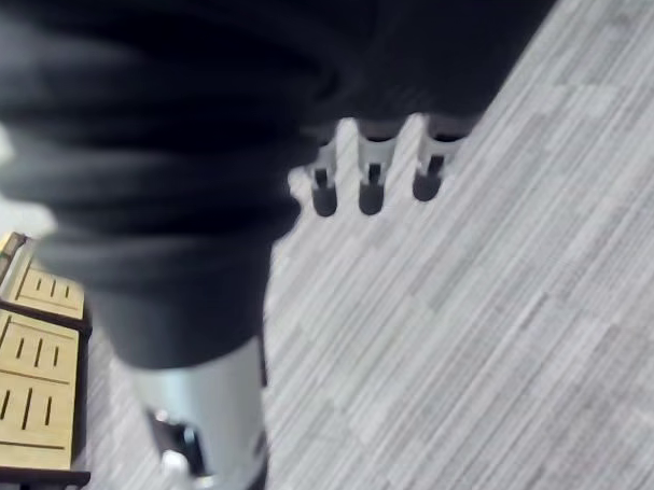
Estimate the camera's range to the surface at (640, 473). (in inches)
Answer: 14
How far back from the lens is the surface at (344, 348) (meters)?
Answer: 0.71
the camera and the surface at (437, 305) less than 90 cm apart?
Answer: Yes.
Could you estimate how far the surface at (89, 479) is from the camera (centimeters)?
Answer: 111
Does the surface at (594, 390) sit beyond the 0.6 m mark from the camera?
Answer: No.
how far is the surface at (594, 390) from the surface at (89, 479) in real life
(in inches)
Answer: 60
